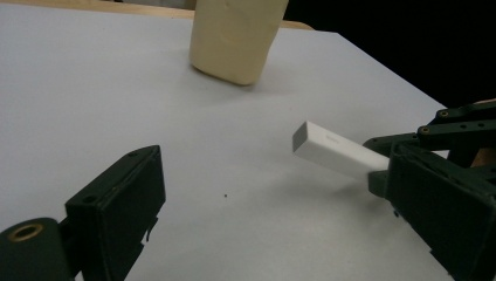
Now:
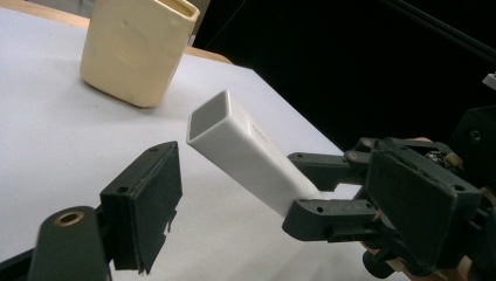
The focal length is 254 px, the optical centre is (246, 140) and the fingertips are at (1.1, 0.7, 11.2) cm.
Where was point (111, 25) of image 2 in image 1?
[215, 8]
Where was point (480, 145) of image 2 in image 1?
out of view
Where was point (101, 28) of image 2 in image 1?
[206, 14]
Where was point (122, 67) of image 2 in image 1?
[225, 48]
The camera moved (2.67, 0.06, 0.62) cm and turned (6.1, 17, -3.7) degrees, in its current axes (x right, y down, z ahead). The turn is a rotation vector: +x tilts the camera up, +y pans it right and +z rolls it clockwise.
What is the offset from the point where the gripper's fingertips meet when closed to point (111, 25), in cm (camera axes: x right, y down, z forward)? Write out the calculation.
In image 1: (215, 8)
Lens distortion: small
With the camera's turn undone = (215, 8) rotated by (-6.1, -17, 3.7) degrees = (145, 28)
Parallax in x = 145 - 111 = 34 px
Pixels from centre = 145 - 246 = -101 px
Depth = (focal length × move right - pixels from centre × move ahead) / parallax = (254 × 2.67 - (-101) × 0.62) / 34 = (678.18 - (-62.62)) / 34 = 740.8 / 34 = 21.8 cm
Right of the camera ≈ -11.7 cm
Down from the camera ≈ -10.0 cm
From the fingertips = (right, down, depth) - fingertips = (-11.7, -10.0, 21.8) - (1.1, 0.7, 11.2) = (-12.8, -10.7, 10.6) cm
Between the fingers? no
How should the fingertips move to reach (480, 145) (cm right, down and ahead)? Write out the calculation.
In image 1: out of view, so can't triangulate
Depth ≈ 14.3 cm
Right of the camera = (x - centre x) × depth / focal length = (480 - 246) × 14.3 / 254 = 13.2 cm
Down from the camera = (y - centre y) × depth / focal length = (145 - 140) × 14.3 / 254 = 0.3 cm
From the fingertips = (right, down, depth) - fingertips = (13.2, 0.3, 14.3) - (1.1, 0.7, 11.2) = (12.1, -0.4, 3.1) cm
Between the fingers? no
